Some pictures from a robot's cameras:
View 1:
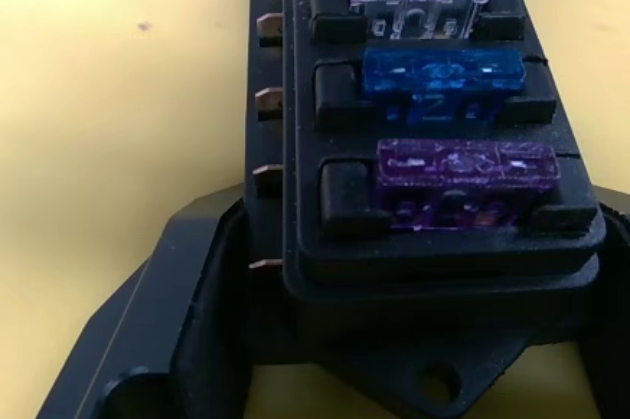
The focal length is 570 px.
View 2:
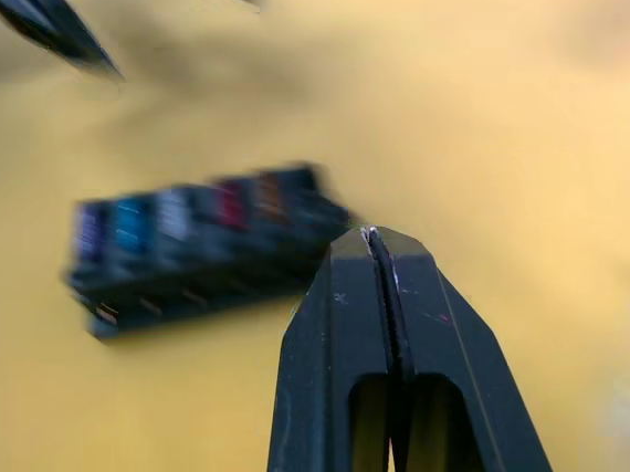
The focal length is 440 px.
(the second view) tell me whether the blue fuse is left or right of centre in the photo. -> left
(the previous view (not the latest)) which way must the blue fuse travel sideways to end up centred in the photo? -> left
